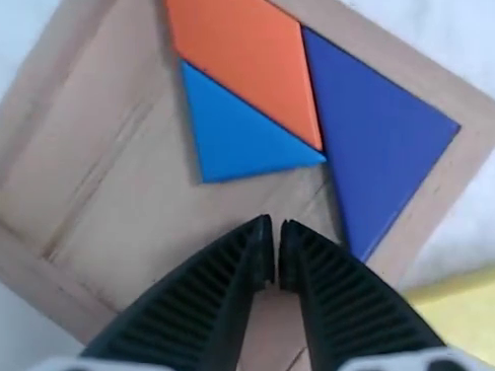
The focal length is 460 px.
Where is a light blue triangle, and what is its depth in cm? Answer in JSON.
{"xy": [235, 133], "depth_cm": 12.7}
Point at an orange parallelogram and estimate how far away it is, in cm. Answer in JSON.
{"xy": [235, 38], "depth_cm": 12.5}
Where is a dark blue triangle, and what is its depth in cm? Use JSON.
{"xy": [376, 138], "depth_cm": 12.3}
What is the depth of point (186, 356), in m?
0.083
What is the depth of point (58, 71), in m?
0.135
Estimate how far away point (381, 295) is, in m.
0.097
